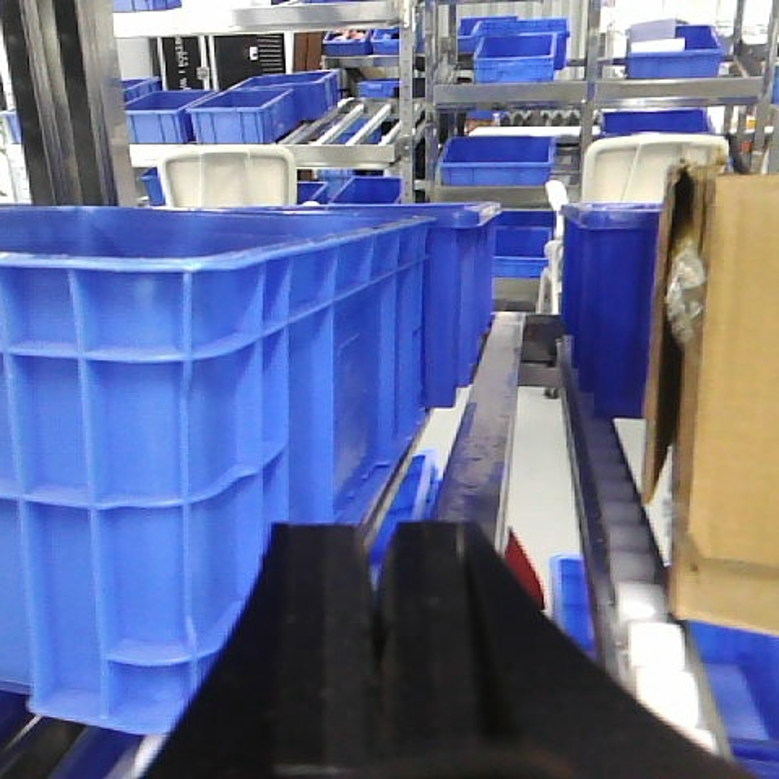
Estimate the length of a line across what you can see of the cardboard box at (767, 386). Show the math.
True size ~ 18.4 cm
Opposite edges: (767, 177), (767, 630)
Apparent size = 630 - 177 = 453 px
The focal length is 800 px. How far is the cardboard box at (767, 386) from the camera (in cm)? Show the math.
Distance = focal length * true size / apparent size = 800 * 18.4 / 453 = 32.5 cm
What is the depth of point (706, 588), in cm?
34.4
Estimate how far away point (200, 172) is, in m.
2.24
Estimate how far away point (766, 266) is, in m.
0.30
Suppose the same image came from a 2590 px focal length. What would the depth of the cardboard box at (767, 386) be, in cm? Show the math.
Distance = focal length * true size / apparent size = 2590 * 18.4 / 453 = 105.2 cm
